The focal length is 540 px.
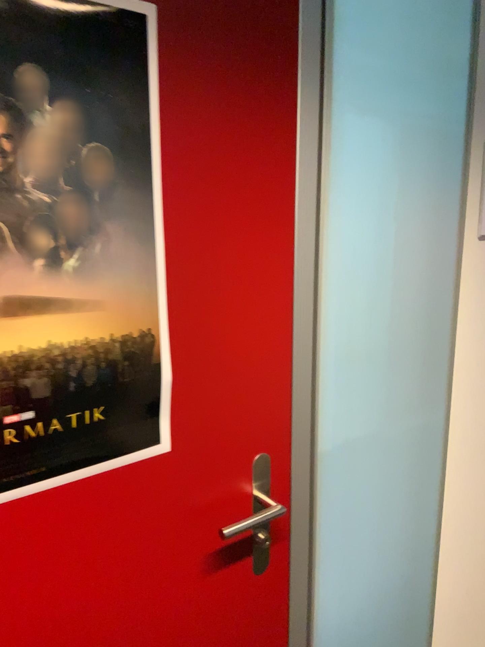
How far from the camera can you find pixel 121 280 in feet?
2.37

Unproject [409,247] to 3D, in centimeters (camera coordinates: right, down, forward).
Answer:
(36, -15, 115)

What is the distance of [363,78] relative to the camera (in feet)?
3.22

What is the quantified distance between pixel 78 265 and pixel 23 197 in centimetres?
10

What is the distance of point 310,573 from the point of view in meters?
1.10

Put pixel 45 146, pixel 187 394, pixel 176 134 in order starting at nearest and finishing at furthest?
pixel 45 146 → pixel 176 134 → pixel 187 394

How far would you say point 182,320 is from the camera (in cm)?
81

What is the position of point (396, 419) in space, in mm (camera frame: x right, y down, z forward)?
(350, 233, 1217)

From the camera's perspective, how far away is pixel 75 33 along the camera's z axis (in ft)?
2.11

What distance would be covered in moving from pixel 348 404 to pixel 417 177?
496mm

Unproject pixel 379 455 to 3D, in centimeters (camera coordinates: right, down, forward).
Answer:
(30, 31, 119)

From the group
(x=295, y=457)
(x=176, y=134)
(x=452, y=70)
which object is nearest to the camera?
(x=176, y=134)

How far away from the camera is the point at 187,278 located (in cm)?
80

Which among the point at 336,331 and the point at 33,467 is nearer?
the point at 33,467

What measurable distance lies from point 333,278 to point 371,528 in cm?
60

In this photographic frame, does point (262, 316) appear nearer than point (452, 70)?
Yes

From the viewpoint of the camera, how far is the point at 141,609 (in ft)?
2.78

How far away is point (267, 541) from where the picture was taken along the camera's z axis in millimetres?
996

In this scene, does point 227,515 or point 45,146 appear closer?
point 45,146

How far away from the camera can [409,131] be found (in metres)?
1.09

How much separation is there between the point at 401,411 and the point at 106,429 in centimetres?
73

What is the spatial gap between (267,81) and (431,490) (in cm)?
105

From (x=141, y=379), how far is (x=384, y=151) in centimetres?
65
